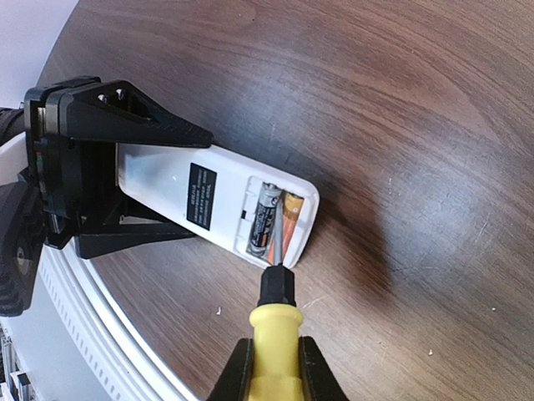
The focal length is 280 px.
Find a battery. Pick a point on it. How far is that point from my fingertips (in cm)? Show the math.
Where the fingertips would meet: pixel (275, 350), depth ~ 9.2 cm
Battery: pixel (269, 194), depth ~ 13.6 cm
Ahead = object depth - fingertip depth = 13.6 - 9.2 = 4.4 cm
Right of the fingertips ~ -0.2 cm
Down from the fingertips ~ -5.7 cm
Distance = sqrt(ahead**2 + right**2 + down**2) = sqrt(4.4**2 + (-0.2)**2 + (-5.7)**2) = 7.2 cm
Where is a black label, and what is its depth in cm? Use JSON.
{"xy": [203, 179], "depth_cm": 14.5}
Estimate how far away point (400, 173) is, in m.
0.139
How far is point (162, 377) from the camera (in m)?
0.201
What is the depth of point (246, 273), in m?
0.172
